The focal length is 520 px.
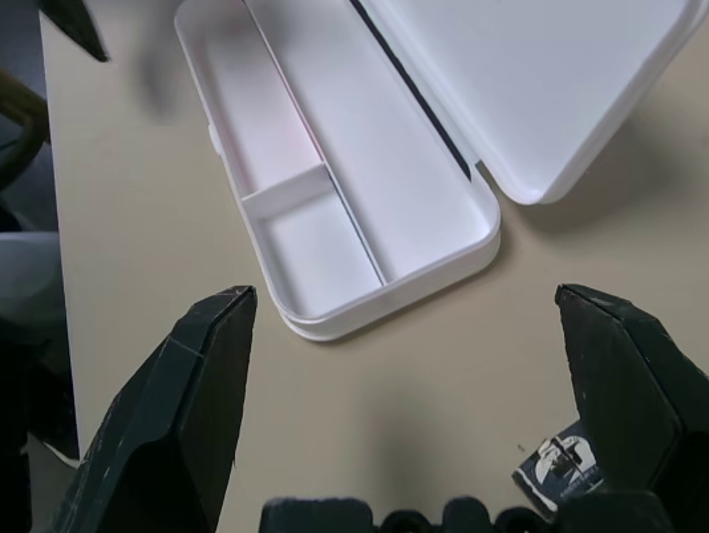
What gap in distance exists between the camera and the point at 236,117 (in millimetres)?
242

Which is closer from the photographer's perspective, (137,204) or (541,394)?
(541,394)

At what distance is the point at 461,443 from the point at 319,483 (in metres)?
0.047

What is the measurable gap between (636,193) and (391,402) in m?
0.116

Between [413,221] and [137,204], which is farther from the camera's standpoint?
[137,204]

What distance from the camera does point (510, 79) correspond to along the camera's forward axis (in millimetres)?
177

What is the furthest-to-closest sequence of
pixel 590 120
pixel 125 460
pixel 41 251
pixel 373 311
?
pixel 41 251 → pixel 373 311 → pixel 590 120 → pixel 125 460

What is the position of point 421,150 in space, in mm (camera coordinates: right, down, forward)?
(27, -46, 209)

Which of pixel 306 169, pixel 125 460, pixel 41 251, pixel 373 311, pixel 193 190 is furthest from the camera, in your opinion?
pixel 41 251

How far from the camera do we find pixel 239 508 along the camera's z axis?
167 millimetres

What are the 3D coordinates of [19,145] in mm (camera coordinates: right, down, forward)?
(-776, -280, 1219)

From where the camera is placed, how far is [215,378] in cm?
9.3

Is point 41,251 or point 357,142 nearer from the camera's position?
point 357,142

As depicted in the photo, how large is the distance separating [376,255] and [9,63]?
5.521 feet

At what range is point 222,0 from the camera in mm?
287

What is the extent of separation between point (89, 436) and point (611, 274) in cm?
19.3

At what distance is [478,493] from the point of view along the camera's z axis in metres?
0.153

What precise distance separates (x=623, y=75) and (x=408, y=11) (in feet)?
0.404

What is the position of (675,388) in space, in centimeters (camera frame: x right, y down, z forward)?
(5.0, 1.9, 7.9)

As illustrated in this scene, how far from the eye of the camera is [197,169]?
0.785ft

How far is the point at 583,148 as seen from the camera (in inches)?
5.94

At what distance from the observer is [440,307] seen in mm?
184

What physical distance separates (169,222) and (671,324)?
0.645 ft
